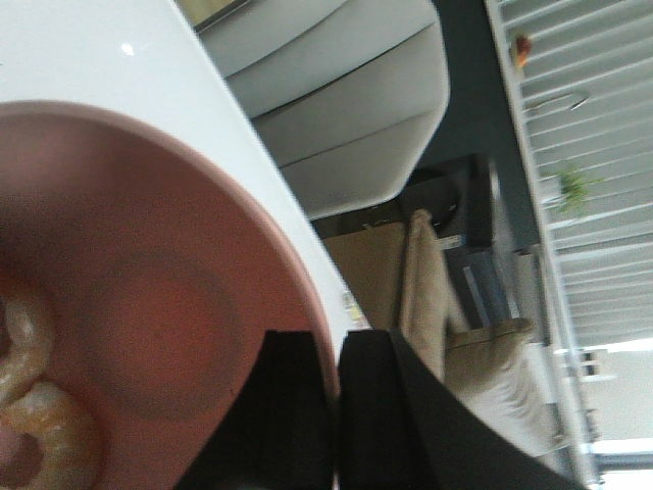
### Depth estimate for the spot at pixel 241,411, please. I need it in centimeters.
8.4 centimeters

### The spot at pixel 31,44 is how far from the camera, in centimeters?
35.9 centimeters

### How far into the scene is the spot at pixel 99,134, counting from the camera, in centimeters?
12.5 centimeters

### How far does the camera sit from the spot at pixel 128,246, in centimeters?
15.9 centimeters

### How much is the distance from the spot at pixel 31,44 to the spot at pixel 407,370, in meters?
0.382 meters

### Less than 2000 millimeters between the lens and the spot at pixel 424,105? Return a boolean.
True

